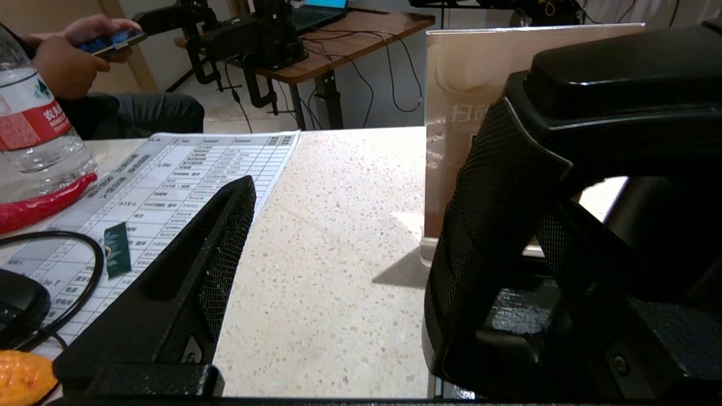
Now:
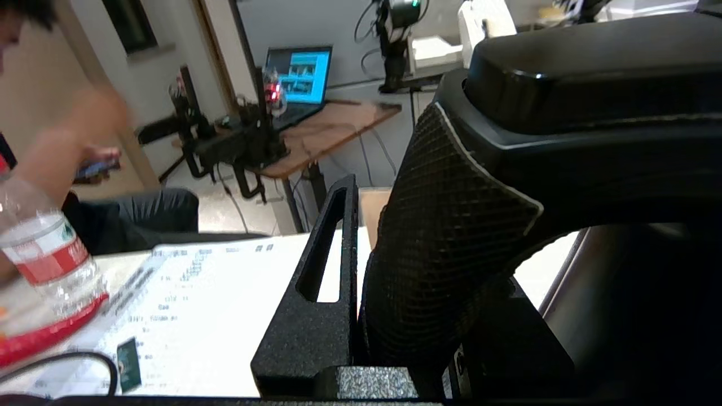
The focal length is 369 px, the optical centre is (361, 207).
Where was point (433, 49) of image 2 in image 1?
out of view
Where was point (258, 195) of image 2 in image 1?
[269, 105]
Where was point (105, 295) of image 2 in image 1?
[92, 175]
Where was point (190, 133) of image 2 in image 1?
[196, 30]
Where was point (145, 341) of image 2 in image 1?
[138, 227]
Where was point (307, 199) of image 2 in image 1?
[319, 118]
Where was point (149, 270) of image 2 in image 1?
[144, 156]
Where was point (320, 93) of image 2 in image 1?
[342, 1]
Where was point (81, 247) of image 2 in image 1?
[61, 115]
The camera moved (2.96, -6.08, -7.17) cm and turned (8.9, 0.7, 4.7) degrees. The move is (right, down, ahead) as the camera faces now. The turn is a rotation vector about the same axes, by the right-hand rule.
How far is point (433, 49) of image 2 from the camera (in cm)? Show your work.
In image 1: out of view, so can't triangulate
Estimated depth ~ 153.0 cm
